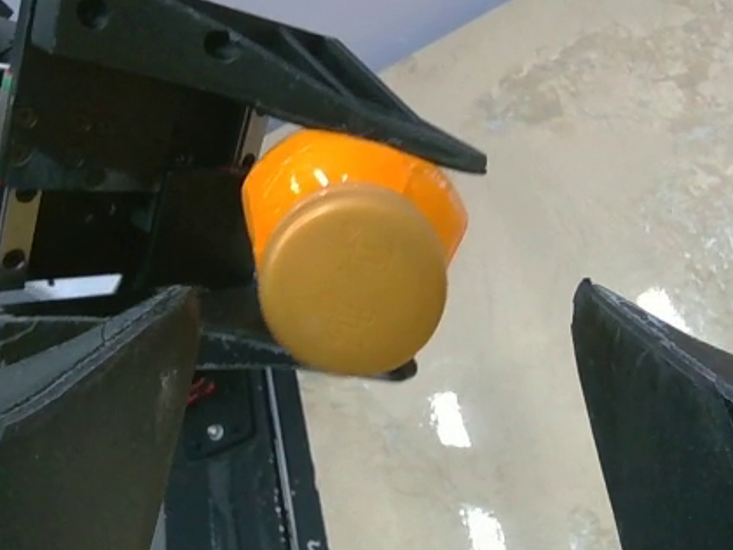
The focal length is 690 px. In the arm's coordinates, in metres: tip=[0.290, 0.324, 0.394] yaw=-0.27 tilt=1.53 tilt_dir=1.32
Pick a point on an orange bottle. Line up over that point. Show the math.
Orange bottle: pixel (358, 224)
Going straight down, the gripper lands at: (382, 295)
Offset right in the image: about 0.004 m
Offset up in the image: about 0.004 m
Image right, in the arm's axes = (cos(yaw), sin(yaw)) = (cos(-0.27), sin(-0.27)) = (0.964, -0.267)
Image up, in the arm's axes = (-sin(yaw), cos(yaw)) = (0.267, 0.964)
Move = offset right * image right + offset up * image up = 0.004 * (0.964, -0.267) + 0.004 * (0.267, 0.964) = (0.005, 0.003) m
New position = tip + move = (0.290, 0.324) + (0.005, 0.003) = (0.295, 0.327) m
Length of the move = sqrt(0.005^2 + 0.003^2) = 0.006 m
Already lined up (within 0.02 m)? 0.006 < 0.02, so yes
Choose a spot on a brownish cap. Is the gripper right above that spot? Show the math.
Brownish cap: pixel (353, 262)
Going straight down, the gripper lands at: (382, 295)
Offset right in the image: about 0.000 m
Offset up in the image: about -0.001 m
Image right, in the arm's axes = (cos(yaw), sin(yaw)) = (cos(-0.27), sin(-0.27)) = (0.964, -0.267)
Image up, in the arm's axes = (-sin(yaw), cos(yaw)) = (0.267, 0.964)
Move = offset right * image right + offset up * image up = 0.000 * (0.964, -0.267) + (-0.001) * (0.267, 0.964) = (0.000, -0.001) m
New position = tip + move = (0.290, 0.324) + (0.000, -0.001) = (0.290, 0.323) m
Length of the move = sqrt(0.000^2 + (-0.001)^2) = 0.001 m
Lined up (within 0.02 m)? 0.001 < 0.02, so yes
